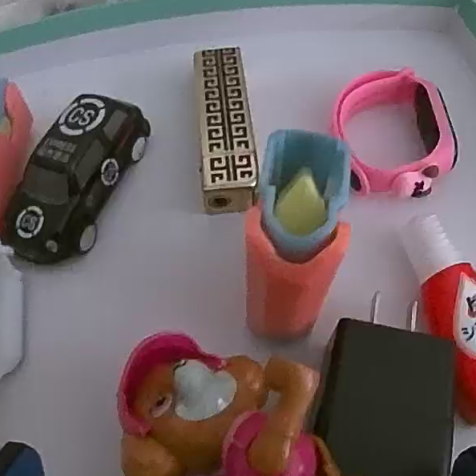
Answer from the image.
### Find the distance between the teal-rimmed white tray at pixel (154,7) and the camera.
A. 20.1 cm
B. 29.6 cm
A. 20.1 cm

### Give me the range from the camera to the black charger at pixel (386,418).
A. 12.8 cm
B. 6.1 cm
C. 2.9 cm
A. 12.8 cm

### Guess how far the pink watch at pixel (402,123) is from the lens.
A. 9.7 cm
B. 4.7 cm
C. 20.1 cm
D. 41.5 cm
C. 20.1 cm

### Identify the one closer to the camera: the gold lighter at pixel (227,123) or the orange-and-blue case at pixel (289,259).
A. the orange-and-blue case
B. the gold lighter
A. the orange-and-blue case

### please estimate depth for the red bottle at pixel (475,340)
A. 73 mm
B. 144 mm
B. 144 mm

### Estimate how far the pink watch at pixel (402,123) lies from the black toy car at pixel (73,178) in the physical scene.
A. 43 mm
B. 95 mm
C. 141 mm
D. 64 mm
C. 141 mm

